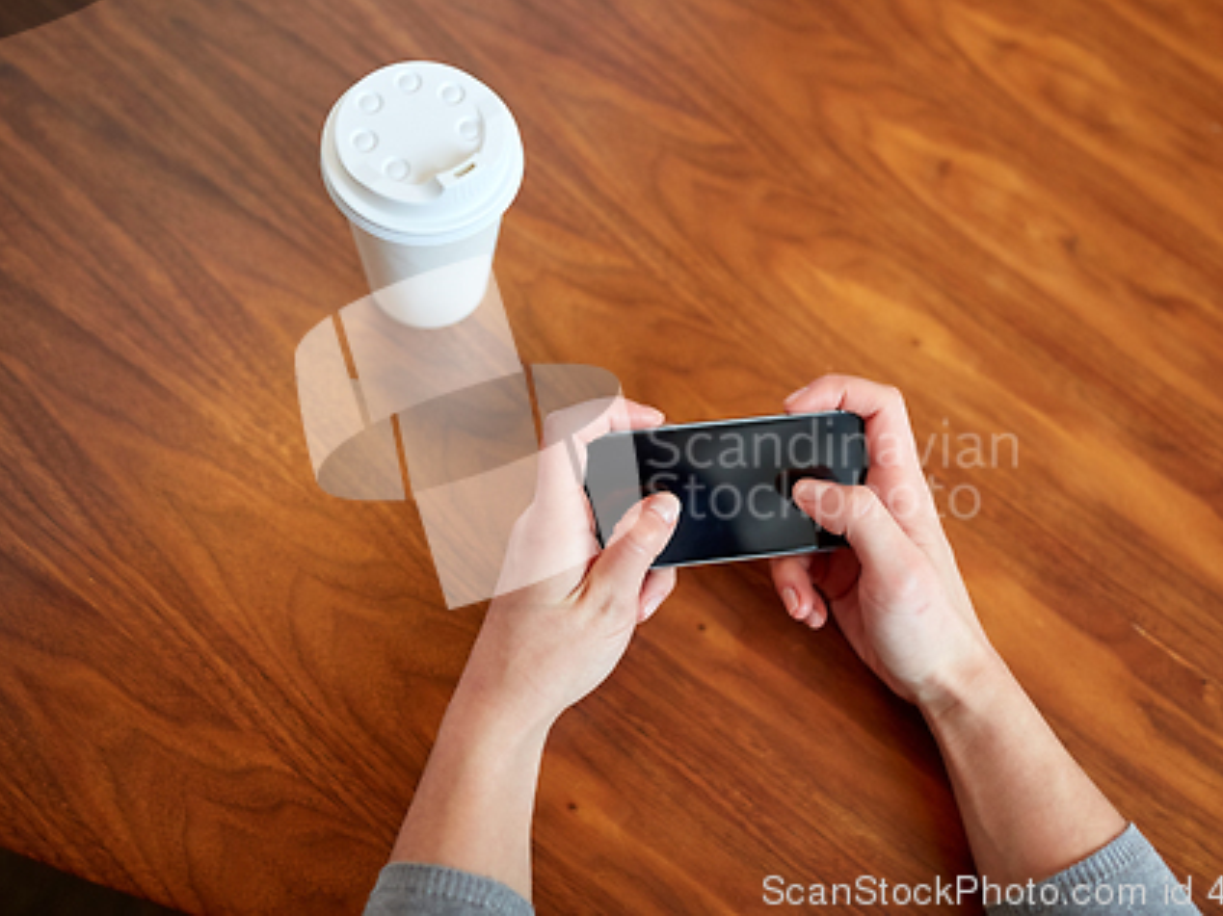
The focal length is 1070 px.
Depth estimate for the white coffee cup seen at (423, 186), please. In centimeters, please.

45.3 centimeters

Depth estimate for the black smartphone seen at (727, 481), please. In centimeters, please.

53.4 centimeters

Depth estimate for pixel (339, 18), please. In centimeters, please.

64.1 centimeters

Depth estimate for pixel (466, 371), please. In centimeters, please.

58.6 centimeters

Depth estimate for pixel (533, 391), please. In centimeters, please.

58.8 centimeters

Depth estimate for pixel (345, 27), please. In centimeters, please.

63.9 centimeters

